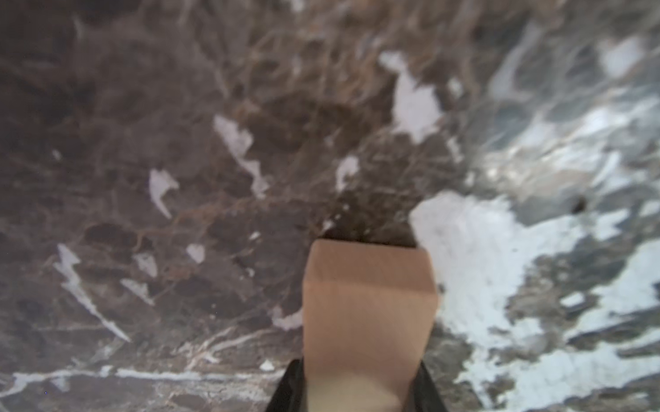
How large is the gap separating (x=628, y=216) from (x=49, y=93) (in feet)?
0.40

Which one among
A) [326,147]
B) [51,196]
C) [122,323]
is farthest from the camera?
[122,323]

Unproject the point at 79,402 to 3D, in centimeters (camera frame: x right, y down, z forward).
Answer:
(-11.5, 8.5, 15.0)

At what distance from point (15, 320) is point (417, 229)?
0.14 metres

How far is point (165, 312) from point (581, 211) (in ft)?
0.39

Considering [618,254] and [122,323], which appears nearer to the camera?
[618,254]

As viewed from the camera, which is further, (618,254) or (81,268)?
(81,268)

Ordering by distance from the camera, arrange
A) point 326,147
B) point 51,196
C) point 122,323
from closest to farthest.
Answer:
point 326,147
point 51,196
point 122,323

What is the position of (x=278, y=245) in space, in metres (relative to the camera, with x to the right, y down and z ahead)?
(-0.013, 0.009, 0.078)

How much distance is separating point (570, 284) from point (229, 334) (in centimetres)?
10.1

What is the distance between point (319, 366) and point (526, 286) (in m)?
0.06

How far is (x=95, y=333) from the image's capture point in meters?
0.11

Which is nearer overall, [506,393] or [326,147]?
[326,147]

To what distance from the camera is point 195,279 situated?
9.0 cm

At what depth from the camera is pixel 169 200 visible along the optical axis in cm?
7.6

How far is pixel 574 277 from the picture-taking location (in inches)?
2.67

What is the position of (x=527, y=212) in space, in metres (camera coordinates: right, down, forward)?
(0.043, 0.001, 0.061)

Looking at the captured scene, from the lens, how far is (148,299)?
9.9 cm

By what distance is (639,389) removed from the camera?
85mm

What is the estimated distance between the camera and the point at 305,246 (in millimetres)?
77

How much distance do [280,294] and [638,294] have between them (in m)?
0.09

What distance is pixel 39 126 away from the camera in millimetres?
71

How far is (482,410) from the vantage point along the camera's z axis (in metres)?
0.10
